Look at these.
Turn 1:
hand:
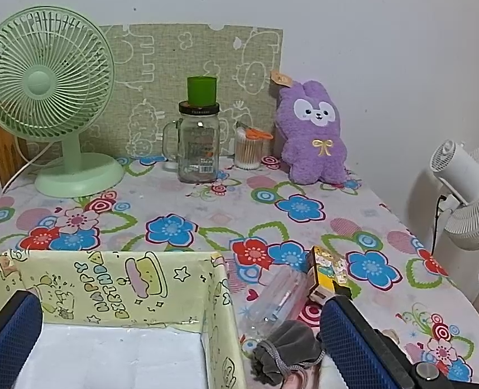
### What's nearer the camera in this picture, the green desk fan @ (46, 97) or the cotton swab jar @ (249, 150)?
green desk fan

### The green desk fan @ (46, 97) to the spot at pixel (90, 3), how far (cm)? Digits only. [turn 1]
27.9

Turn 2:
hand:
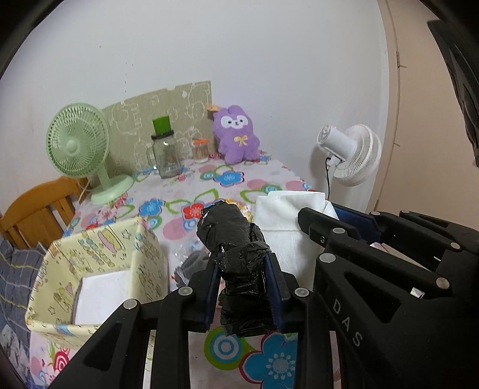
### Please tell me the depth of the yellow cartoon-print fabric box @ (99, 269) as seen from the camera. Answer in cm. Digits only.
22.6

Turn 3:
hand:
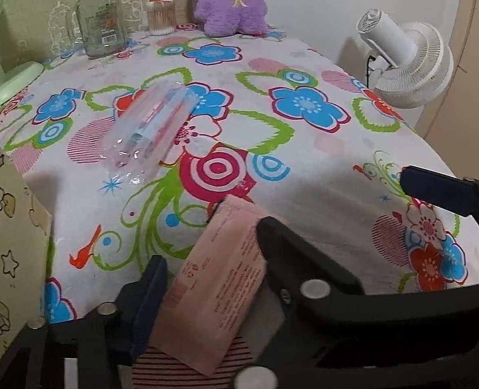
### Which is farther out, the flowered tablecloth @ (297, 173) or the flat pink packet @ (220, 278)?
flowered tablecloth

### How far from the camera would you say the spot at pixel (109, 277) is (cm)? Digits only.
11.6

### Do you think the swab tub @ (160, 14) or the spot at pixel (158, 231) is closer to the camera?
spot at pixel (158, 231)

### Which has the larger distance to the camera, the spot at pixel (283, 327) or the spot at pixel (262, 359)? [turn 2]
spot at pixel (262, 359)

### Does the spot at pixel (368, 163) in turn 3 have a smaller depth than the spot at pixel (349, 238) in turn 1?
Yes

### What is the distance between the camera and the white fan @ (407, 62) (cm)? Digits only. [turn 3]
47.4

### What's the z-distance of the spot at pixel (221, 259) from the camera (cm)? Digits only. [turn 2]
10.6

